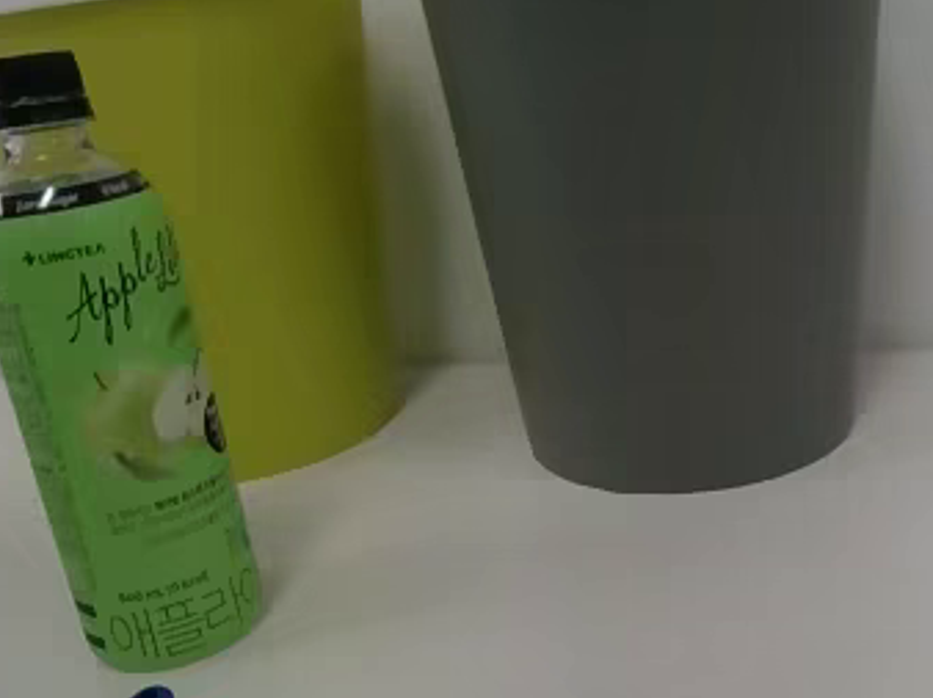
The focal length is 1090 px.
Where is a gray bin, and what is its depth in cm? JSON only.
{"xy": [666, 180], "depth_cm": 41.3}
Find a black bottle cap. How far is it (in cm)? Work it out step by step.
Location: (51, 89)
Opposite edges: (28, 57), (37, 125)
Span in pixels = √((37 - 28)² + (125 - 57)²) = 69 px
Actual span ≈ 2.0 cm
Distance = focal length · actual span / span in pixels = 1090 · 2.0 / 69 = 31.6 cm
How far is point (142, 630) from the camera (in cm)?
37.1
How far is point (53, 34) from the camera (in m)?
0.440
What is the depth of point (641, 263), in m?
0.428
